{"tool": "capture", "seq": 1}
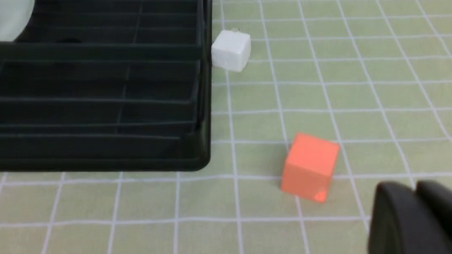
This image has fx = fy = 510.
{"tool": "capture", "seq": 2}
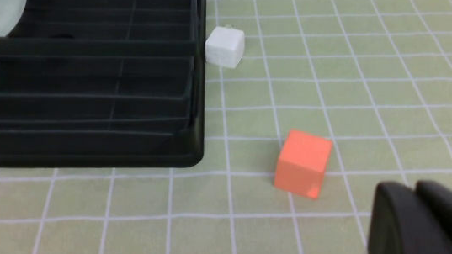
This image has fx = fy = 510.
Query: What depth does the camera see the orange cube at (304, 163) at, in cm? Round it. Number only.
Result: 42
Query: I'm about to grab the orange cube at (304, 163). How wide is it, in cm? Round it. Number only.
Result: 4
